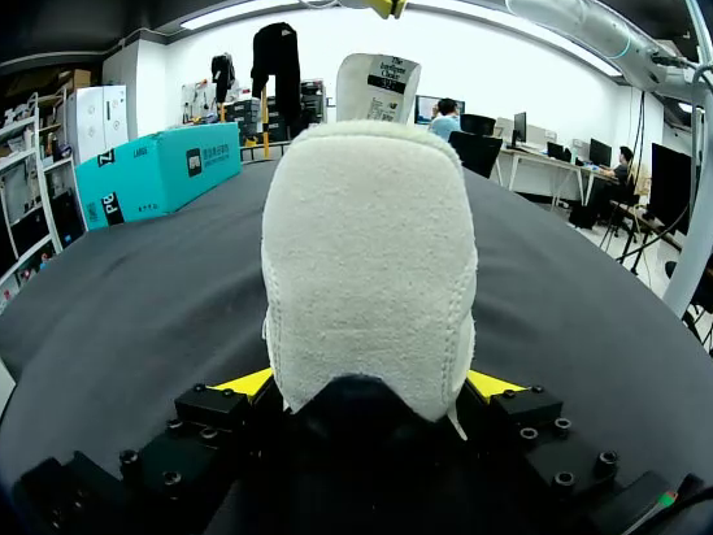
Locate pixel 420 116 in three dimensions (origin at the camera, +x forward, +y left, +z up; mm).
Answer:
(2773, -717, 1758)

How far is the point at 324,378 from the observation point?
0.066 m

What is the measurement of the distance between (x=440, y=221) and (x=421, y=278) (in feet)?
0.046

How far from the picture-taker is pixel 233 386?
8.0 cm

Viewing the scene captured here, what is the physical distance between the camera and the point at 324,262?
0.062 metres

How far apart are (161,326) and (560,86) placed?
4602 mm

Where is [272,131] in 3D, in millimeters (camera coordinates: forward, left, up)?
(2529, 897, 1416)

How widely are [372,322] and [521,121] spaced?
3.380 metres

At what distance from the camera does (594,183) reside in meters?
2.678

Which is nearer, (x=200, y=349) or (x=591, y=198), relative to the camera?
(x=200, y=349)

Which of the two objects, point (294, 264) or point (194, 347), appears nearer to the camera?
point (294, 264)

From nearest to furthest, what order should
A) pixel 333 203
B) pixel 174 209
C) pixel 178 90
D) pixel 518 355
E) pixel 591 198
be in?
pixel 333 203 → pixel 518 355 → pixel 174 209 → pixel 178 90 → pixel 591 198

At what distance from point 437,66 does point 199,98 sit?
9.741 ft

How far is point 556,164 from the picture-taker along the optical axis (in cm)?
253.7

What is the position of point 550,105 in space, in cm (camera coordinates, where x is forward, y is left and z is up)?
(261.2, -266.1, 228.7)

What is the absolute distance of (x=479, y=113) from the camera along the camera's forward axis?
9.118 feet

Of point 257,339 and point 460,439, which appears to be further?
point 257,339

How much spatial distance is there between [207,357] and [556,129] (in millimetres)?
4430

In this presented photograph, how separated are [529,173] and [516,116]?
3.233 ft

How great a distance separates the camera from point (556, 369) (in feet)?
0.410

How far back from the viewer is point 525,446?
0.048m

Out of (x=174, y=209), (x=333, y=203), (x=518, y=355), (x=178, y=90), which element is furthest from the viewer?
(x=178, y=90)

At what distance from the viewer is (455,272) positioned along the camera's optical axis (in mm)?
62
